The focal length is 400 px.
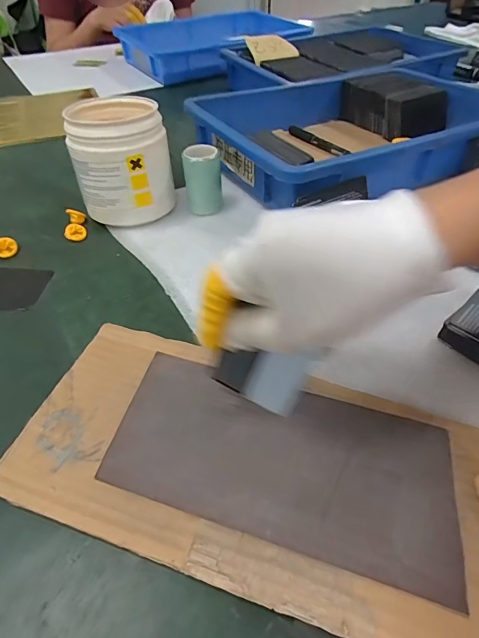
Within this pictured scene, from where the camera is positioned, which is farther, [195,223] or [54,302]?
[195,223]

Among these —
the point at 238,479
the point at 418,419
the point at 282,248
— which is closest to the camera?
the point at 282,248

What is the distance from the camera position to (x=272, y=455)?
238mm

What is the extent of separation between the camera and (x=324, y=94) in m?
0.568

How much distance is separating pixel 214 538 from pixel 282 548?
3.5 centimetres

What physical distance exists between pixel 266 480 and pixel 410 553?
3.12 inches

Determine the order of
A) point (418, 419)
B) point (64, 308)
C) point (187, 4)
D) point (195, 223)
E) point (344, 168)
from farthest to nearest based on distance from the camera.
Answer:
point (187, 4), point (195, 223), point (344, 168), point (64, 308), point (418, 419)

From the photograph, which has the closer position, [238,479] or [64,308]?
[238,479]

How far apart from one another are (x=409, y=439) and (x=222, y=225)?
0.267 metres

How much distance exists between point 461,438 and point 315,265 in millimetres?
161

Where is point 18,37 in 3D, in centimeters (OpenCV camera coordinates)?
(-69.9, -89.1, 125.9)

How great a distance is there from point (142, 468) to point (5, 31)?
1573 millimetres

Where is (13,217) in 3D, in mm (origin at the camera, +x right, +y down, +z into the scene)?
(-243, -109, 429)

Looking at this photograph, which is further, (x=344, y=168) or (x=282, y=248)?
(x=344, y=168)

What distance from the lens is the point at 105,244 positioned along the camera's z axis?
402mm

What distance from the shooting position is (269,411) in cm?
26.0

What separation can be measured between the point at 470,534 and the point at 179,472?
15.8 centimetres

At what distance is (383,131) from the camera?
551mm

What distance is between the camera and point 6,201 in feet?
1.493

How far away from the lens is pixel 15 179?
1.633 feet

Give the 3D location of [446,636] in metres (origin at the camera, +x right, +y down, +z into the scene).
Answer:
(0.092, 0.141, 0.177)

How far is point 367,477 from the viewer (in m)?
0.227

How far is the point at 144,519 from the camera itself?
214 mm
